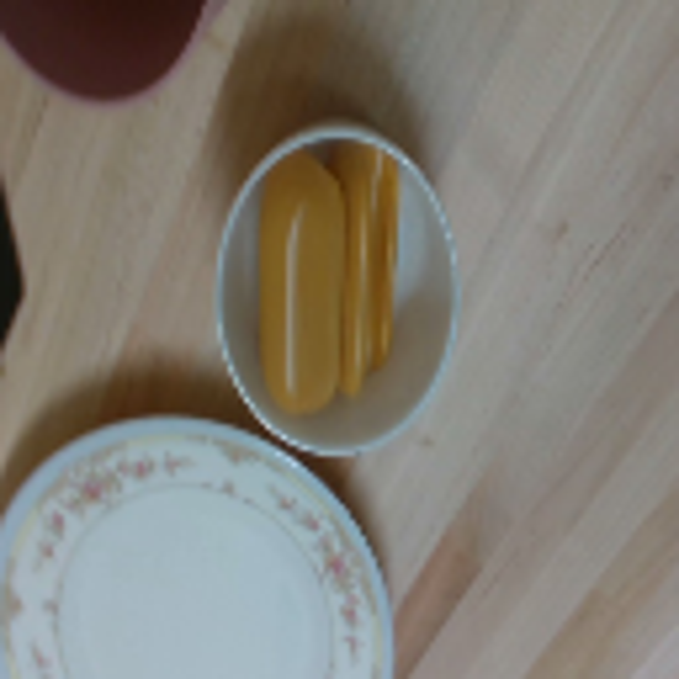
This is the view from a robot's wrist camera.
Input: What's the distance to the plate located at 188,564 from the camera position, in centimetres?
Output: 38.5
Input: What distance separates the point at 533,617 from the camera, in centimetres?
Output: 41.9
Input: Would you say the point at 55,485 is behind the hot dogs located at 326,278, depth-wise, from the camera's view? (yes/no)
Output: yes
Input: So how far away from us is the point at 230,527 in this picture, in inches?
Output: 14.9
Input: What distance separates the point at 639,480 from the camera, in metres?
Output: 0.385
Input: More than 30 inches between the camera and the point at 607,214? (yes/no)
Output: no
